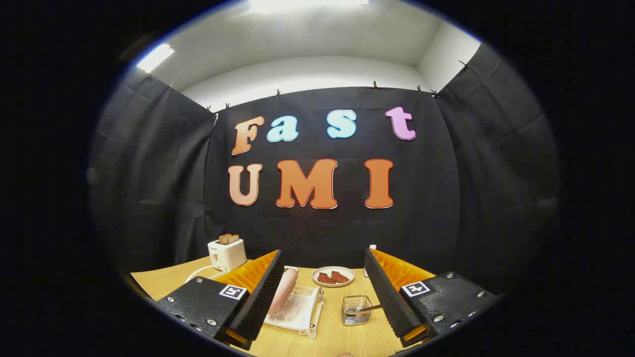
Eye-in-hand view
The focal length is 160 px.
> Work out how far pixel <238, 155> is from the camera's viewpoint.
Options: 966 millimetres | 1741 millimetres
966 millimetres
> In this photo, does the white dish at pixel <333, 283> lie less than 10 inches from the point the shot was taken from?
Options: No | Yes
No
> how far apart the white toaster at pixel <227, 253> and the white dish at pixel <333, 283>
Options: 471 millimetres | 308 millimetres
471 millimetres
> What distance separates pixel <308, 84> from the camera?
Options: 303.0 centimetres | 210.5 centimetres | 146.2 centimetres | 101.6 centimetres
101.6 centimetres
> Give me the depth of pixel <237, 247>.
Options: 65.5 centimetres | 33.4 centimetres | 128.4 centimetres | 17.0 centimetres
65.5 centimetres
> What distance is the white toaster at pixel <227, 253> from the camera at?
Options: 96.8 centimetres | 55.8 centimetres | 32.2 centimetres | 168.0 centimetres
55.8 centimetres
